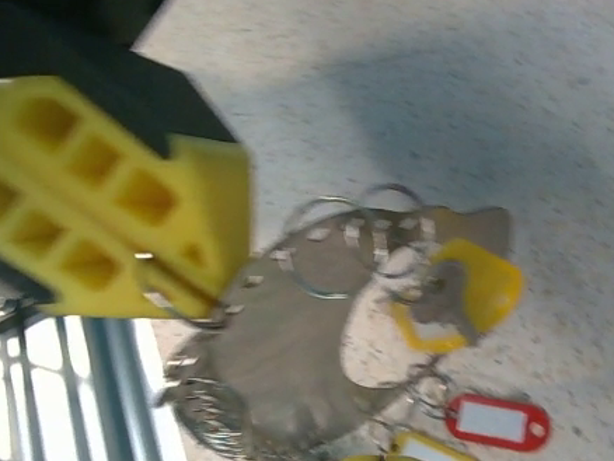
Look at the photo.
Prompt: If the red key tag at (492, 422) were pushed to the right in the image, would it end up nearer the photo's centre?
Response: no

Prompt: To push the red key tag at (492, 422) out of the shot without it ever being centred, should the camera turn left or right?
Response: left

